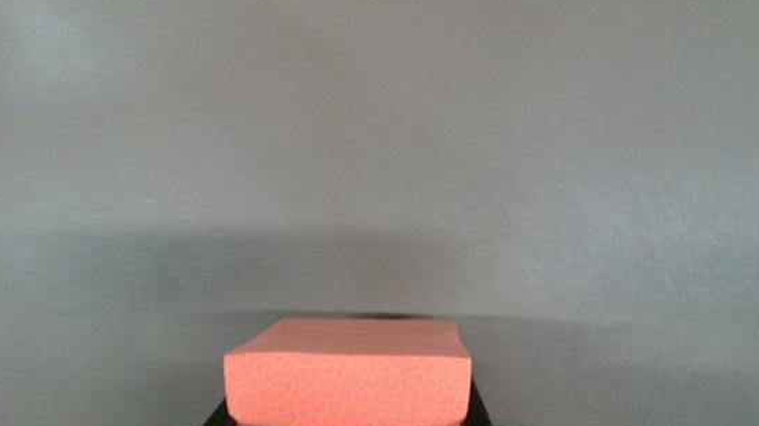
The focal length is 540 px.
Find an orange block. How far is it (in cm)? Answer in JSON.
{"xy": [348, 408], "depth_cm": 12.9}
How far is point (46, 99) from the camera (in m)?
0.242
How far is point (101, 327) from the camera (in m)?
0.227
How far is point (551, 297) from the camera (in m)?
0.215
